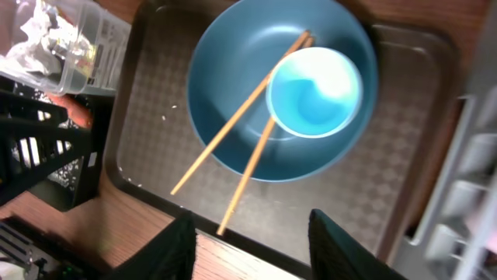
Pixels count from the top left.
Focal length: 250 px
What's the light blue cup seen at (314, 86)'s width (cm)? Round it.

8

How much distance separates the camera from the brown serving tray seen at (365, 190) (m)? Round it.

0.28

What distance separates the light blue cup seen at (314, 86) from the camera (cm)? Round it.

29

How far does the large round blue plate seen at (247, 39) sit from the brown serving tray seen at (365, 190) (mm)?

226

